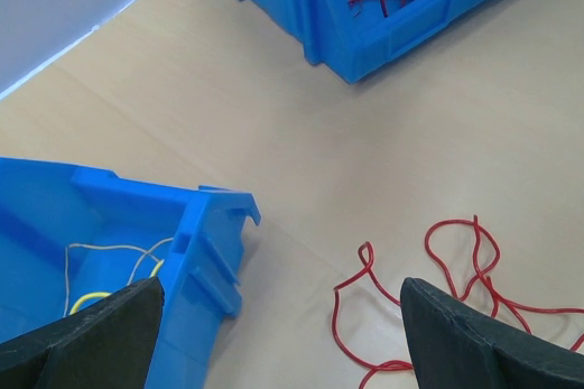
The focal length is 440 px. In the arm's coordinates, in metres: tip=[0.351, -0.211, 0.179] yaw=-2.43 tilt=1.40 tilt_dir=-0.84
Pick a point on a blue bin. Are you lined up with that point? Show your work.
Blue bin: pixel (5, 234)
Going straight down, the gripper lands at: (323, 382)
Error right in the picture ≈ -0.195 m
Error up in the picture ≈ 0.081 m
Picture right, in the arm's axes = (cos(yaw), sin(yaw)) = (cos(-2.43), sin(-2.43)) = (-0.757, -0.653)
Picture up, in the arm's axes = (-sin(yaw), cos(yaw)) = (0.653, -0.757)
Move = error right × picture right + error up × picture up = -0.195 × (-0.757, -0.653) + 0.081 × (0.653, -0.757) = (0.201, 0.066) m
Target = tip + move = (0.351, -0.211) + (0.201, 0.066) = (0.552, -0.145) m
Length of the move = √(0.201² + 0.066²) = 0.212 m
Lined up (within 0.02 m)? 0.212 ≥ 0.02, so no
